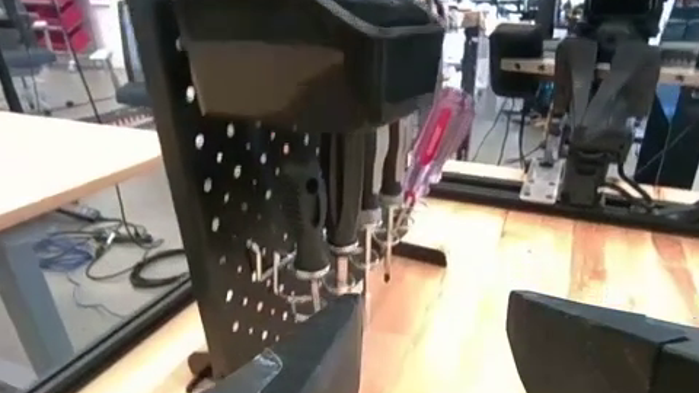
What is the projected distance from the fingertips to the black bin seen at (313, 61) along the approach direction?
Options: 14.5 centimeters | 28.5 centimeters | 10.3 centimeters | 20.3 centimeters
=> 10.3 centimeters
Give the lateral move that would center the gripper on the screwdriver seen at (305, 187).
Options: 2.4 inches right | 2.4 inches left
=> 2.4 inches left
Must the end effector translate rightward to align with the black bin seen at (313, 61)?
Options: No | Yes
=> No
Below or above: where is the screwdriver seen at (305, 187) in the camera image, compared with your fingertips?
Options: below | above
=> above
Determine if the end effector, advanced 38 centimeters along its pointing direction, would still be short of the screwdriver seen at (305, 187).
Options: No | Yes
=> No
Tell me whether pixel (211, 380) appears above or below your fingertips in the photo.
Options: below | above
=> below
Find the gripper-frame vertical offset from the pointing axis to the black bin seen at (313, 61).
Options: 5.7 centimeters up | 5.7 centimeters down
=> 5.7 centimeters up
